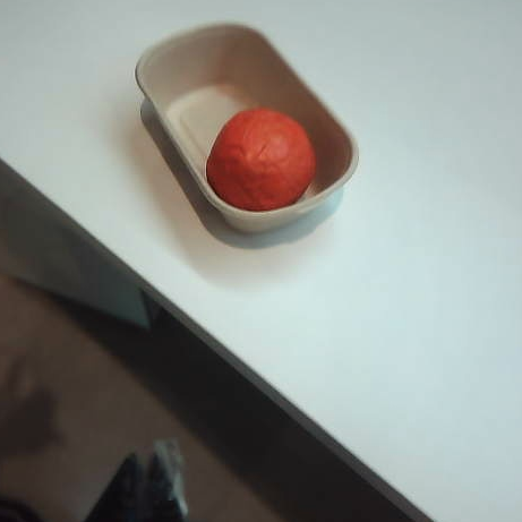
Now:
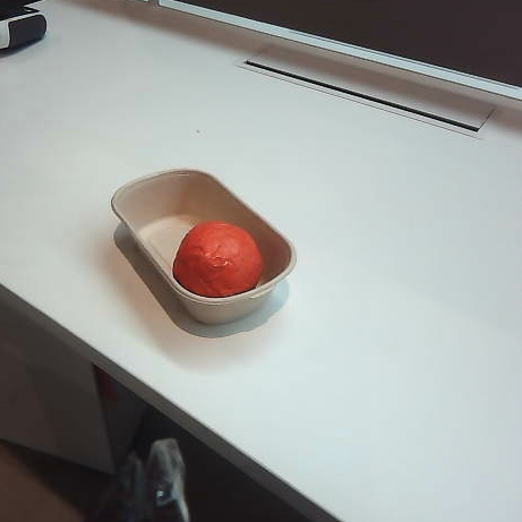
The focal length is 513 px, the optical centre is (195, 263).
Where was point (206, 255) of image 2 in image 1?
[247, 157]
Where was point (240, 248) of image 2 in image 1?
[289, 149]
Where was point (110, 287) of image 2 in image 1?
[134, 178]
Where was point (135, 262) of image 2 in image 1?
[164, 147]
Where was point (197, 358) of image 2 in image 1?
[228, 273]
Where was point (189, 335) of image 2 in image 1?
[221, 244]
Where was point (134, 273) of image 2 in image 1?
[162, 162]
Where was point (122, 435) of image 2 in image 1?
hidden
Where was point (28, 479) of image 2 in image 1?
[68, 324]
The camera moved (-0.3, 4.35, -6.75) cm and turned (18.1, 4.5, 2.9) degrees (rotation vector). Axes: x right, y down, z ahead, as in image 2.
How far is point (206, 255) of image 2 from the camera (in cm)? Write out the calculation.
In image 1: (247, 157)
Lens distortion: small
Without the rotation = (247, 157) rotated by (-18.1, -4.5, -2.9) degrees = (205, 319)
Disparity in y = 319 - 255 = 64 px
Pixels from centre = 319 - 263 = 56 px
Depth = (focal length · move down - pixels from centre · move ahead) / disparity = (513 · 4.35 - 56 · (-6.75)) / 64 = (2231.55 - (-378)) / 64 = 2609.55 / 64 = 40.8 cm
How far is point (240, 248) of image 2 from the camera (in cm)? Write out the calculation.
In image 1: (289, 149)
Lens distortion: small
Without the rotation = (289, 149) rotated by (-18.1, -4.5, -2.9) degrees = (244, 310)
Disparity in y = 310 - 248 = 62 px
Pixels from centre = 310 - 263 = 47 px
Depth = (focal length · move down - pixels from centre · move ahead) / disparity = (513 · 4.35 - 47 · (-6.75)) / 62 = (2231.55 - (-317.25)) / 62 = 2548.8 / 62 = 41.1 cm
